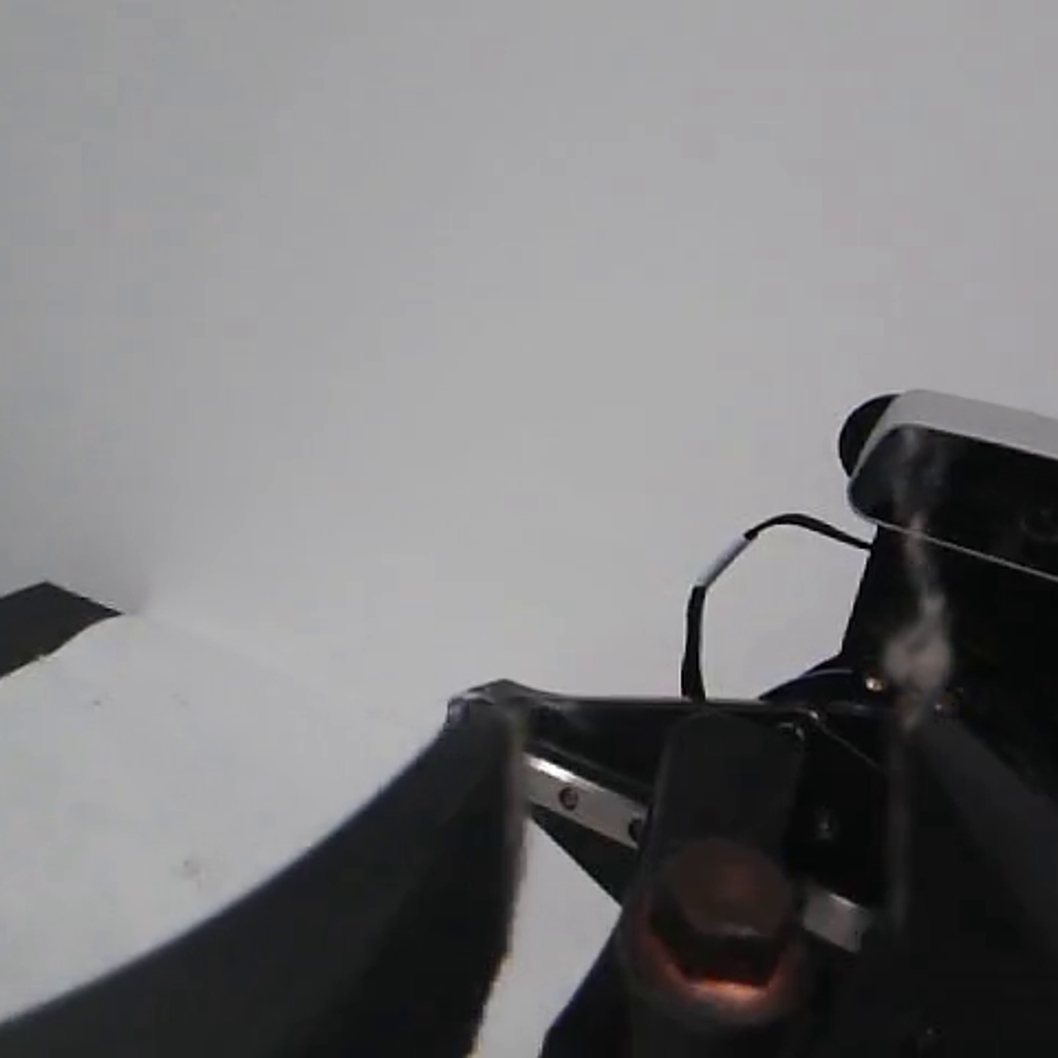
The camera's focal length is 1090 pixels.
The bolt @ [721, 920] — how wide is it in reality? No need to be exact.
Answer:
2 cm
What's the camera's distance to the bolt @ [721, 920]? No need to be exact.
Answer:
13 cm
